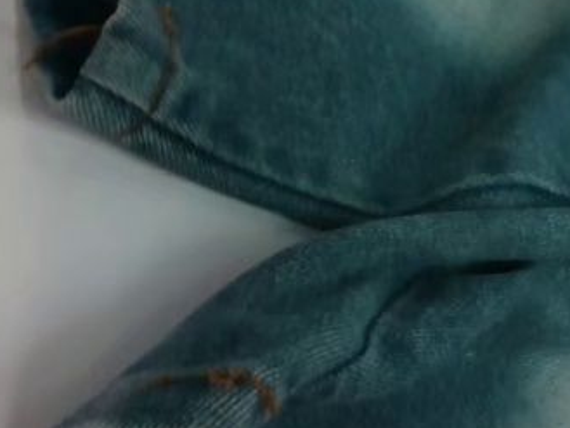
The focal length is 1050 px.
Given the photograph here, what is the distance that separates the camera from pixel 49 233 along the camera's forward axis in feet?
0.645

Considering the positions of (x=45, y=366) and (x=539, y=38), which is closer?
(x=45, y=366)

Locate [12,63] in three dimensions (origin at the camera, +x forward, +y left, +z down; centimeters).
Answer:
(20.2, 5.0, -2.8)

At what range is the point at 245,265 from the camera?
0.222 metres

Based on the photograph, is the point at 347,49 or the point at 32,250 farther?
the point at 347,49

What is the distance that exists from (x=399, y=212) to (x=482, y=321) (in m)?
0.032

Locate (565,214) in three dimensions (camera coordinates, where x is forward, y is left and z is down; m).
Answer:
(0.257, -0.069, 0.000)

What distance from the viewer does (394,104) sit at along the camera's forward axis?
0.261 meters

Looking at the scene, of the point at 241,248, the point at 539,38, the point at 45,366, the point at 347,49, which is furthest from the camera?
the point at 539,38

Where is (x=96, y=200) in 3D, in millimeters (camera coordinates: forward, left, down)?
(204, 35, -3)

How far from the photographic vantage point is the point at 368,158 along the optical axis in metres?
0.249

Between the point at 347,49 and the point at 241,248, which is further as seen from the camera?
the point at 347,49

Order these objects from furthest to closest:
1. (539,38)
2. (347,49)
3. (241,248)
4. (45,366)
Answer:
(539,38) > (347,49) > (241,248) > (45,366)

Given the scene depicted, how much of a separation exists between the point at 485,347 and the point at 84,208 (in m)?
0.100

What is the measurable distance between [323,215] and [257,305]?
41 mm

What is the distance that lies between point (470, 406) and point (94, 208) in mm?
97

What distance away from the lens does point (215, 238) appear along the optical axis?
0.719 feet

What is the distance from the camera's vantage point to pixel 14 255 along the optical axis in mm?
191

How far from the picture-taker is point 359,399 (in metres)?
0.220

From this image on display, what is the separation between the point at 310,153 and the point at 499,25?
95 mm

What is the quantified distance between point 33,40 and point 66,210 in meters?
0.033

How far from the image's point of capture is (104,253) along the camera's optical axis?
0.664 feet

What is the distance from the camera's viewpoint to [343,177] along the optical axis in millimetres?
242
